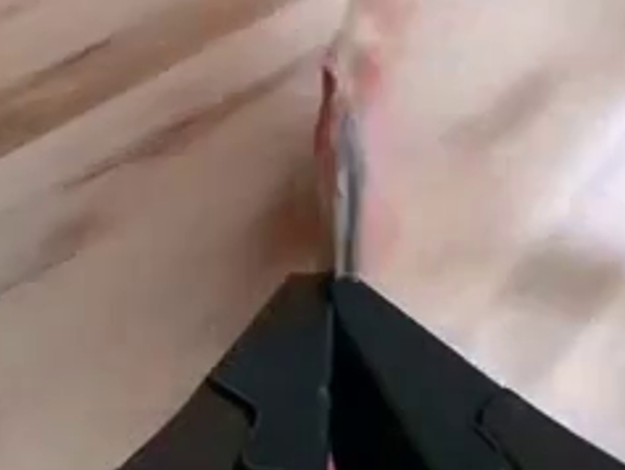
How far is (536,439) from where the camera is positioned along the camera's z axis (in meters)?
0.068

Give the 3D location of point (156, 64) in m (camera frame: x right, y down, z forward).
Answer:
(-0.024, -0.027, 0.131)

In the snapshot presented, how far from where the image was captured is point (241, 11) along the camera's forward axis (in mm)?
143

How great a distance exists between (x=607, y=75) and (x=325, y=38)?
124 mm

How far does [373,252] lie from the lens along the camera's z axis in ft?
0.585

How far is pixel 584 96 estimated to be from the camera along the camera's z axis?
24.2cm

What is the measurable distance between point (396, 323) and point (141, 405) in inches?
2.44

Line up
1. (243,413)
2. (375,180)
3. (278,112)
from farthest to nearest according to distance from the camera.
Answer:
(375,180), (278,112), (243,413)

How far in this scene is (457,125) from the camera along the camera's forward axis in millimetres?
196

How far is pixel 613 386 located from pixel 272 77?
7.15 inches

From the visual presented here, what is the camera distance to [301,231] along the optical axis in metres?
0.160

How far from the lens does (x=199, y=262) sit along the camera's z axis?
14.2 cm

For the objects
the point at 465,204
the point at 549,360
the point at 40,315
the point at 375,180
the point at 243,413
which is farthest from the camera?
the point at 549,360

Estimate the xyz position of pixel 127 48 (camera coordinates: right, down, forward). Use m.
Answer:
(-0.028, -0.028, 0.127)

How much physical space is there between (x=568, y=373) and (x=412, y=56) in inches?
4.74

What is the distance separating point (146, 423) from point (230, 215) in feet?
0.121

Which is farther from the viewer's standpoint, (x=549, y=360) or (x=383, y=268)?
(x=549, y=360)

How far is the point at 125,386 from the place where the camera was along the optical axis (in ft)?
0.443

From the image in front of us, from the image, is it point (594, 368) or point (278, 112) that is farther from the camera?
point (594, 368)

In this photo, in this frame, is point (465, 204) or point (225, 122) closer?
point (225, 122)

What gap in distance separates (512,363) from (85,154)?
0.143 m

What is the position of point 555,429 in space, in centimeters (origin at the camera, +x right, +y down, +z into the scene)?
(1.9, 1.5, 7.1)

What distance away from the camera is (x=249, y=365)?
0.260 feet
